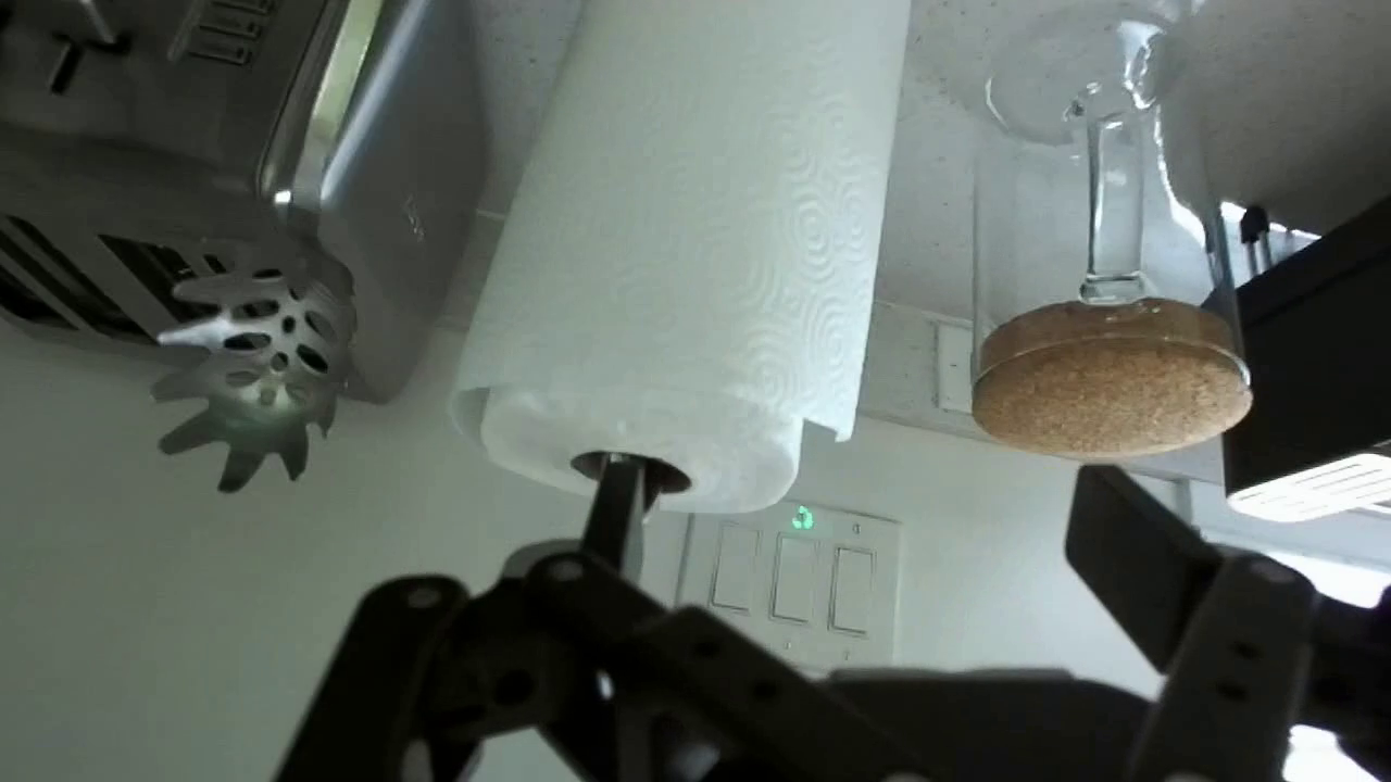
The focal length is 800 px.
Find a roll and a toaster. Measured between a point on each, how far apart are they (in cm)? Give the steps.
Roll: pixel (696, 239), depth ≈ 24.3 cm
Toaster: pixel (412, 206), depth ≈ 43.8 cm
Difference in the image plane ≈ 16.7 cm
Depth difference = 43.8 − 24.3 = 19.5 cm
Straight-line distance = √(difference in the image plane² + depth difference²) = √(16.7² + 19.5²) = 25.7 cm
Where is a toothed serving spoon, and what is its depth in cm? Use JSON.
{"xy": [254, 375], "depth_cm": 28.7}
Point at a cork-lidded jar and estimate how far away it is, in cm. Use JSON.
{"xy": [1108, 379], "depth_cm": 33.7}
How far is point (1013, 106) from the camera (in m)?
0.446
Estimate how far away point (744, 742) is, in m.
0.078
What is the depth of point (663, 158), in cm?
24.9
